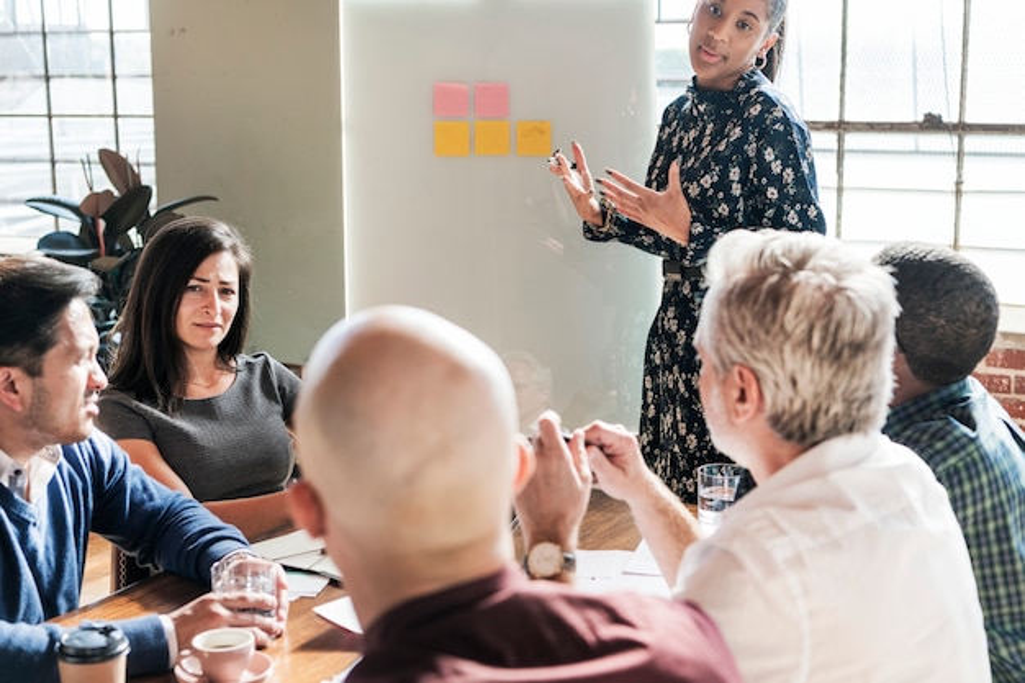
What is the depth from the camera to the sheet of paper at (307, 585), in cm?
214.3
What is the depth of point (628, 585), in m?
2.11
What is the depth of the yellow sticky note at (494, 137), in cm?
429.7
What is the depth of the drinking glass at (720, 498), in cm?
233.0
